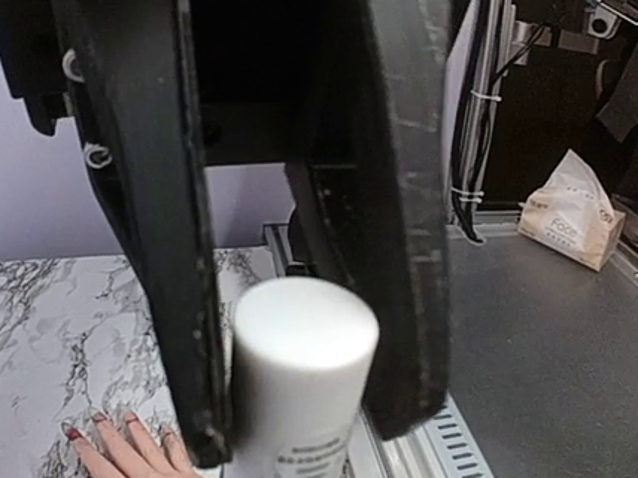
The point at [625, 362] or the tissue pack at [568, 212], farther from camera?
the tissue pack at [568, 212]

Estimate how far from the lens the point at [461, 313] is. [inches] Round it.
21 inches

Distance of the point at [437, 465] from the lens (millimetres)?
364 millimetres

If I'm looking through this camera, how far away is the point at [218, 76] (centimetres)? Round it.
10 centimetres

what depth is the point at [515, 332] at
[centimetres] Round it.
52 centimetres

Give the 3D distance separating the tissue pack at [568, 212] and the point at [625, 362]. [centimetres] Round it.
25 centimetres

